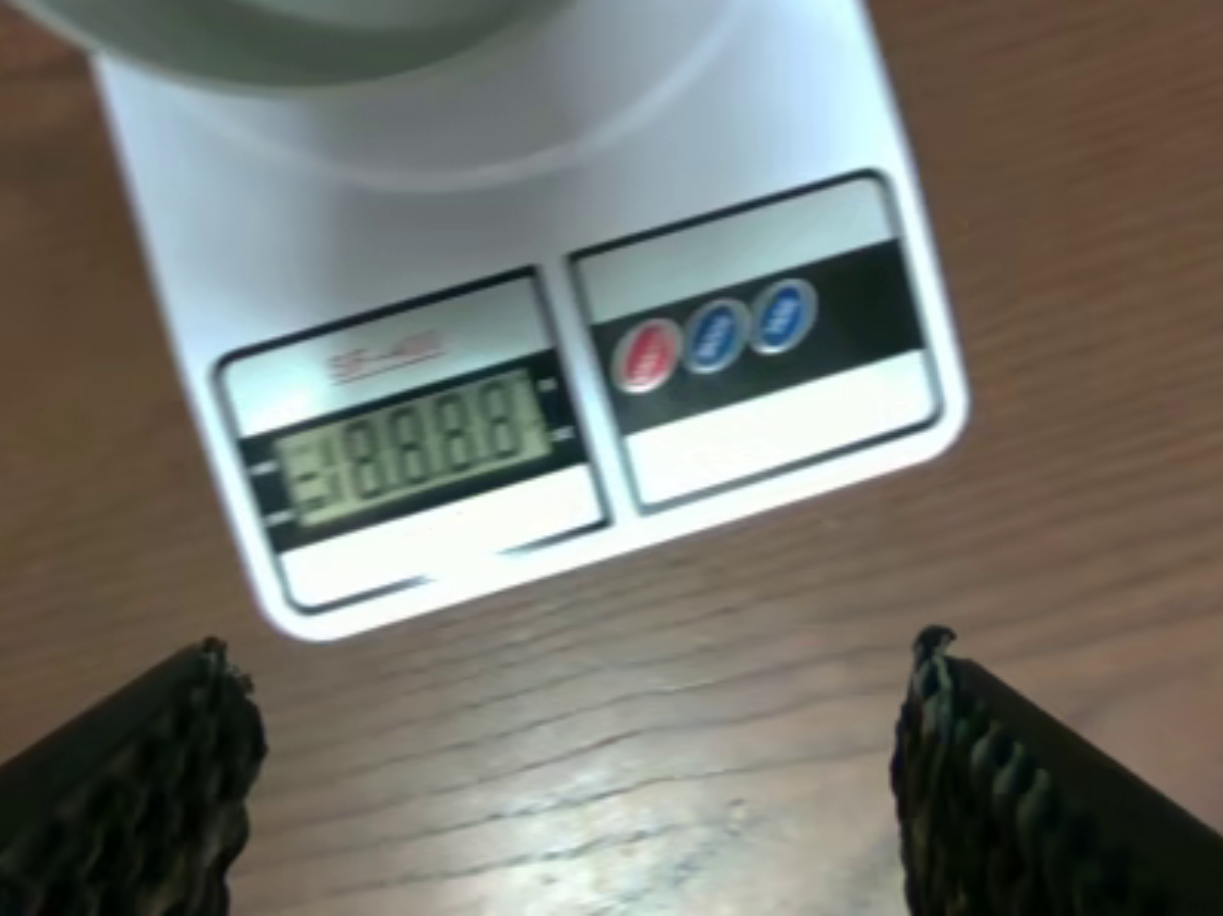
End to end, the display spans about 5.3 cm.
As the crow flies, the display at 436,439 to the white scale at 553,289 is 3.8 cm.
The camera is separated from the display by 19.9 cm.
